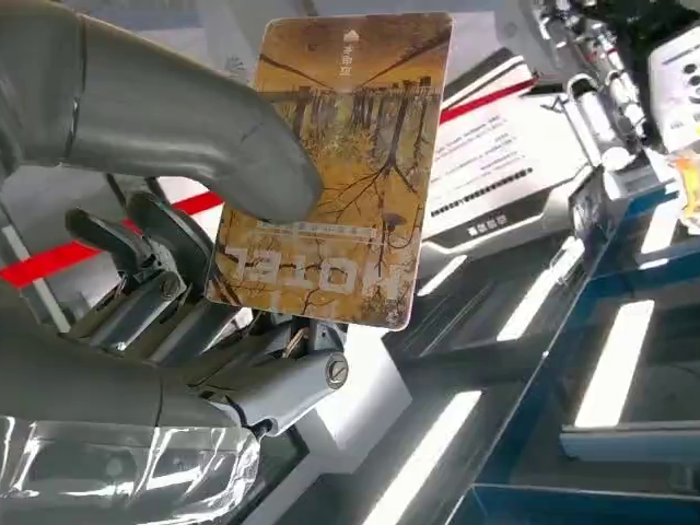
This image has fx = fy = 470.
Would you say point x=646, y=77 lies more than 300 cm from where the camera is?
No
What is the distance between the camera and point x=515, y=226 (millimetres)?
Around 7706 mm
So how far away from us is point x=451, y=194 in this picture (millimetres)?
Around 8107 mm
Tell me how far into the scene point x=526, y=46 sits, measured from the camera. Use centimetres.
Around 305.1 cm
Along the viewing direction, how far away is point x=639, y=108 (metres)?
Around 1.705 m
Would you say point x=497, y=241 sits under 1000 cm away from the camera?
Yes
